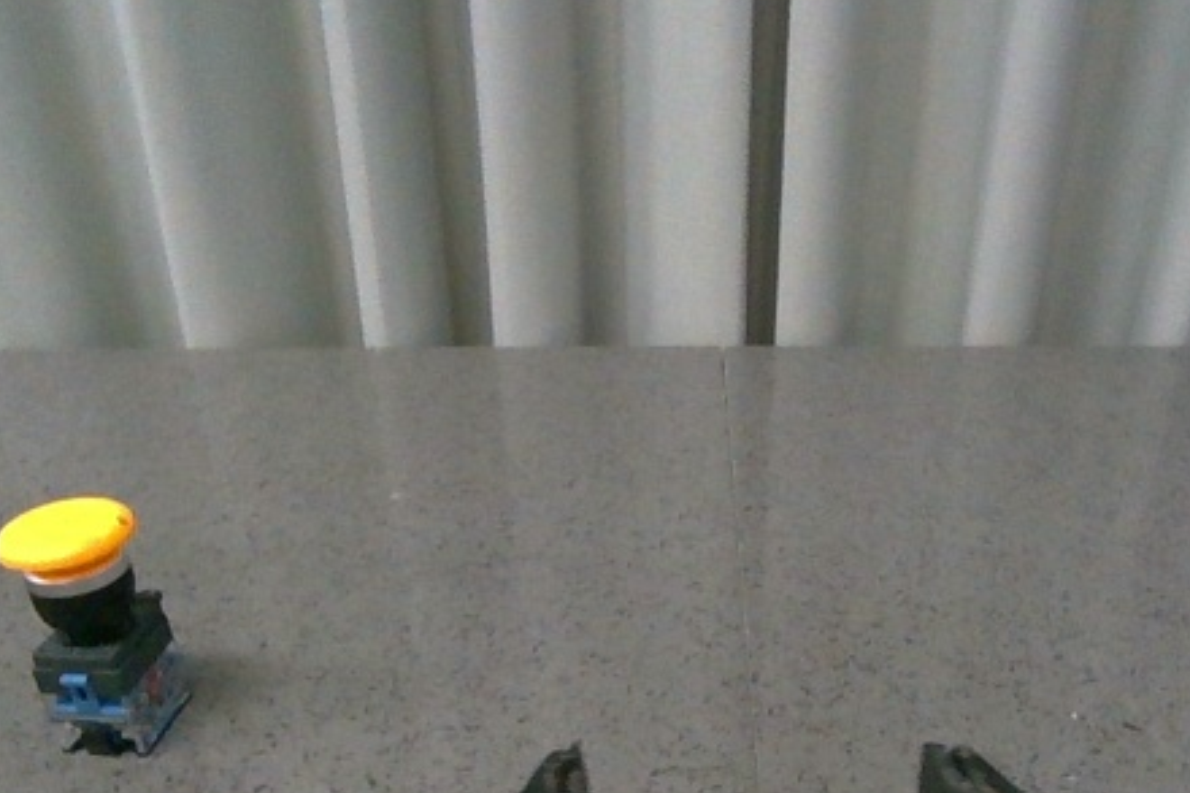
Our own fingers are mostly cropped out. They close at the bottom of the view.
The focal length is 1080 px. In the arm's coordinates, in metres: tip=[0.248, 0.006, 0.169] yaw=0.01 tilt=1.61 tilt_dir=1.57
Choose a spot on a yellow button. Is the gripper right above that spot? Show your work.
Yellow button: at (85, 621)
Going straight down, the gripper lands: below the image
Gap right in the image ≈ -0.176 m
Gap up in the image ≈ 0.198 m
Image right, in the arm's axes = (cos(yaw), sin(yaw)) = (cos(0.01), sin(0.01)) = (1.000, 0.010)
Image up, in the arm's axes = (-sin(yaw), cos(yaw)) = (-0.010, 1.000)
Move = gap right * image right + gap up * image up = -0.176 * (1.000, 0.010) + 0.198 * (-0.010, 1.000) = (-0.178, 0.196) m
New position = tip + move = (0.248, 0.006) + (-0.178, 0.196) = (0.070, 0.202) m
Length of the move = sqrt((-0.178)^2 + 0.196^2) = 0.265 m
Lined up (within 0.02 m)? 0.265 >= 0.02, so no
